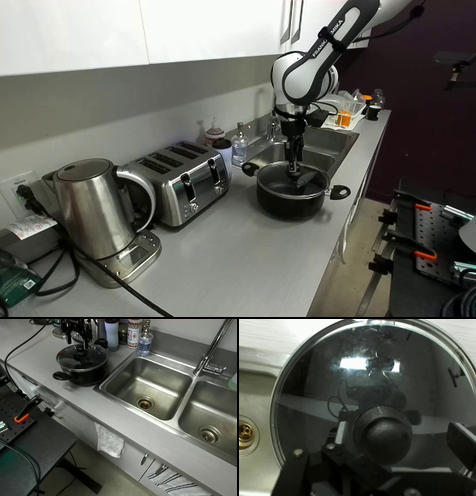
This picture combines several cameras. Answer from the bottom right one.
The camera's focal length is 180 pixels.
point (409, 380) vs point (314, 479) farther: point (409, 380)
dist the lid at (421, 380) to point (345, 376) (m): 0.090
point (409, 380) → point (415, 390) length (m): 0.014
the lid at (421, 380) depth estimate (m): 0.210
